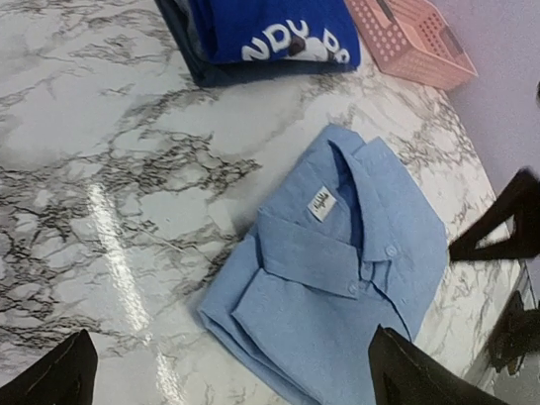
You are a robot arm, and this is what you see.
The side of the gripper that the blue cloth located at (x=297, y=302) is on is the right.
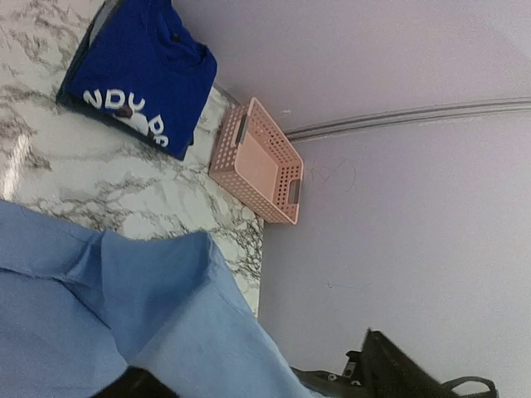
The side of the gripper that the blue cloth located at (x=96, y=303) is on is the left.
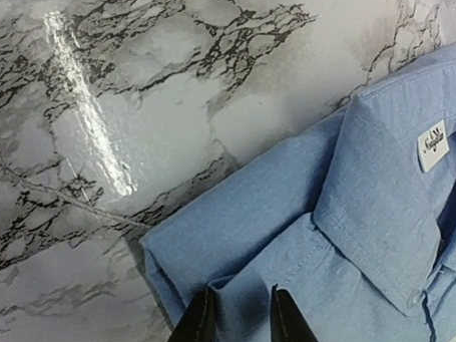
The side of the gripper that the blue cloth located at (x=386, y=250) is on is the right.
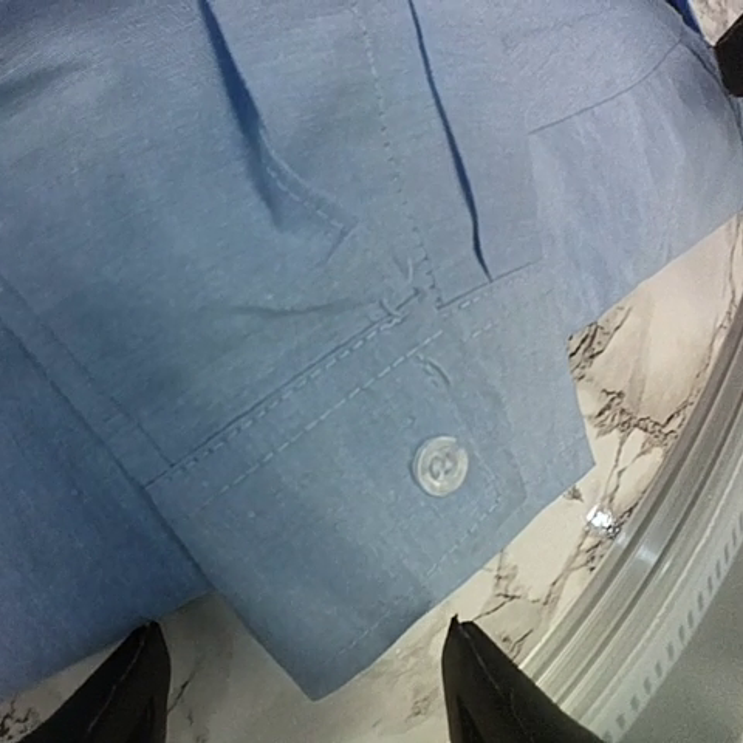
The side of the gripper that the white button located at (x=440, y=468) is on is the right.
